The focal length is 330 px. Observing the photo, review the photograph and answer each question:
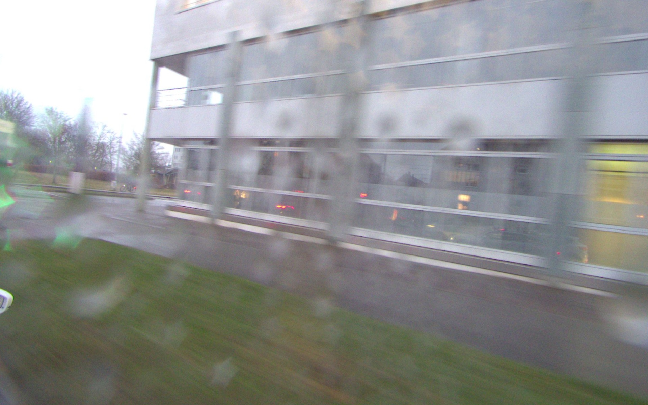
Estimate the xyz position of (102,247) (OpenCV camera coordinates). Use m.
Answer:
(-4.13, 0.64, 6.17)

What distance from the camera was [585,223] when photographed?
715 cm

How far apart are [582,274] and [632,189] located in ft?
26.1

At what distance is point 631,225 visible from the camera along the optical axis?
6798mm

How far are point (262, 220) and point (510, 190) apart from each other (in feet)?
25.3

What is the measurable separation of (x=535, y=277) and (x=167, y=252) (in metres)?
7.69

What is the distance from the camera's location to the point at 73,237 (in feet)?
21.8

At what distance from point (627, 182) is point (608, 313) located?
992 centimetres

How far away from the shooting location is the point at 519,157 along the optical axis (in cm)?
785

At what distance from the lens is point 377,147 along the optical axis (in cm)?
1015

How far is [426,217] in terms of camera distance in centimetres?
903

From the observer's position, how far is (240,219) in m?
12.1

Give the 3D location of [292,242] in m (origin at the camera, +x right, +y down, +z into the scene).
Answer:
(-0.99, 0.90, 10.03)

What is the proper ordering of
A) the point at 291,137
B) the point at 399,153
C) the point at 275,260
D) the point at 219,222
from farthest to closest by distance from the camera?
the point at 219,222 > the point at 291,137 > the point at 399,153 > the point at 275,260

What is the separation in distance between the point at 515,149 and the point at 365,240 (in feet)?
14.4

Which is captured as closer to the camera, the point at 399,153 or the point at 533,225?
the point at 533,225

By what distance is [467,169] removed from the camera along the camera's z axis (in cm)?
868

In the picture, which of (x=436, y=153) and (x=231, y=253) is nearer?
(x=231, y=253)

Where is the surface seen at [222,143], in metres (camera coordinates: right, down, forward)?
(-3.87, -2.47, 12.59)

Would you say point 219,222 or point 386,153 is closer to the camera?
point 386,153

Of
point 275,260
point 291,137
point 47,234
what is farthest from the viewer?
point 291,137

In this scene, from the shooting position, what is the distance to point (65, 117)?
4100 centimetres

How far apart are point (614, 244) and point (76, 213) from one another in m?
11.0
